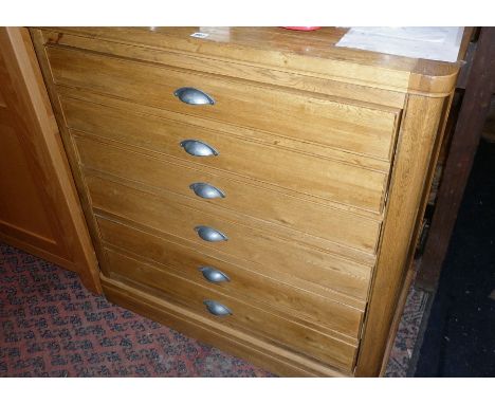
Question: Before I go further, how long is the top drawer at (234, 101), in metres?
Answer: Roughly 0.720 m.

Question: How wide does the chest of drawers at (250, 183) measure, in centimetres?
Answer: About 98.4 cm.

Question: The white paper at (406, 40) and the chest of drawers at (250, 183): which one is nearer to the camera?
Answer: The white paper is in front.

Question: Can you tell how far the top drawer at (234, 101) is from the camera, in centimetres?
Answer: Roughly 136.8 cm from the viewpoint.

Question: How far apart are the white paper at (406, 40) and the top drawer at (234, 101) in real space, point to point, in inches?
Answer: The distance is about 14.3 in.

